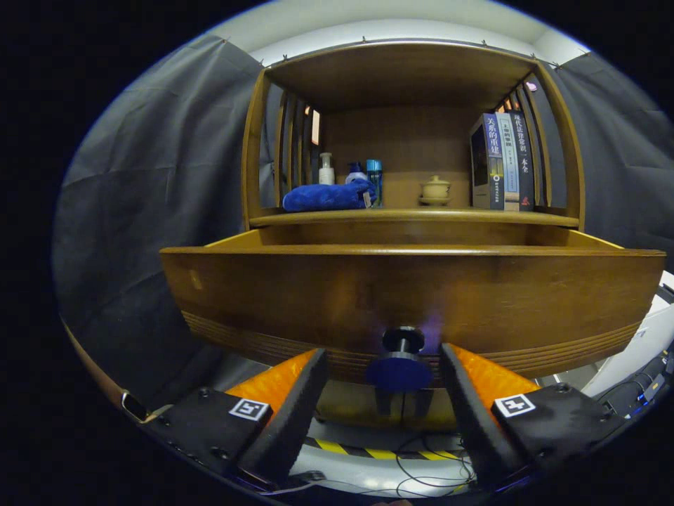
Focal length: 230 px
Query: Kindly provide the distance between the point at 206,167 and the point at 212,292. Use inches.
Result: Straight line: 36.2 inches.
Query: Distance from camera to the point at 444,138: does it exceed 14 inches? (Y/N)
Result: Y
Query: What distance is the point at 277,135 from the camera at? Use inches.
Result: Looks like 18.1 inches.
